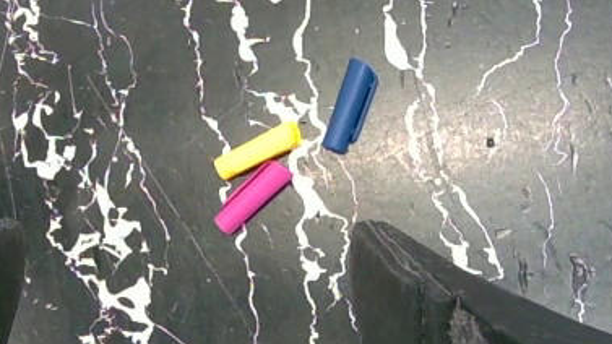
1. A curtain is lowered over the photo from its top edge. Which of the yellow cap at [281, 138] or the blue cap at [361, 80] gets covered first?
the blue cap
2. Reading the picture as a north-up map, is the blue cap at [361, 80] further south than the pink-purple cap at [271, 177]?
no
